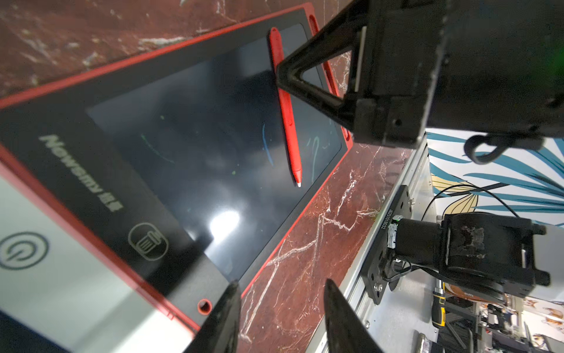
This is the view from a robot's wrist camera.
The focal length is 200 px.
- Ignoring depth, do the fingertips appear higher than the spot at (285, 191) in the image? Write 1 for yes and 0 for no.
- 0.
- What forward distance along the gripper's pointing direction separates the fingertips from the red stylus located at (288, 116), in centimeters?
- 10.6 cm.
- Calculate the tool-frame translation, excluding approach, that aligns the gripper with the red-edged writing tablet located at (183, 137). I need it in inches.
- 2.2 in left, 2.2 in up.
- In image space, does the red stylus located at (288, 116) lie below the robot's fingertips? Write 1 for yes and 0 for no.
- 0.
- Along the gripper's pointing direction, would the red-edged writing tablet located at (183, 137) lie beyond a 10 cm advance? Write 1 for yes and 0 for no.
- 0
